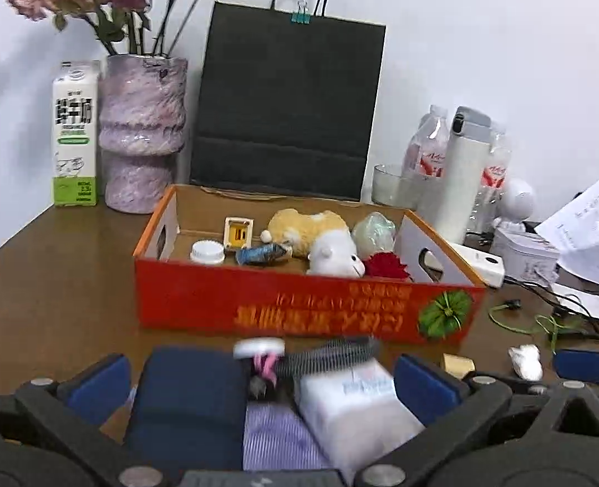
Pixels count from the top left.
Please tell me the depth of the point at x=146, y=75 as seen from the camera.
The camera is 51.5cm from the point at x=146, y=75.
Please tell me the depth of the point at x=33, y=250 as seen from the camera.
The camera is 44.3cm from the point at x=33, y=250.
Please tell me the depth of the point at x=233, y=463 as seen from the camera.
The camera is 20.2cm from the point at x=233, y=463.
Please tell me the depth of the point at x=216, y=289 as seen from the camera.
The camera is 33.2cm from the point at x=216, y=289.
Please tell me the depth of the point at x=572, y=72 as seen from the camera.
The camera is 67.4cm from the point at x=572, y=72.
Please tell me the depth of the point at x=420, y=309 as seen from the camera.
The camera is 37.5cm from the point at x=420, y=309.
